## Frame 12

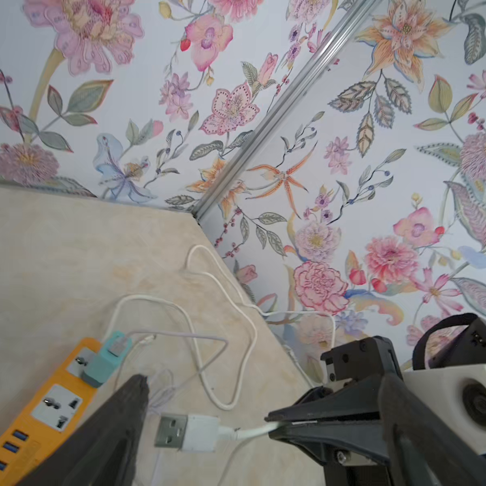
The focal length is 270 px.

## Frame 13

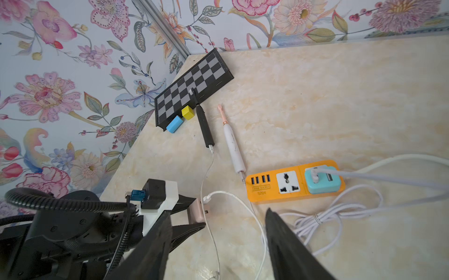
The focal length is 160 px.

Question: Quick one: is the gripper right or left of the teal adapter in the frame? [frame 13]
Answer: left

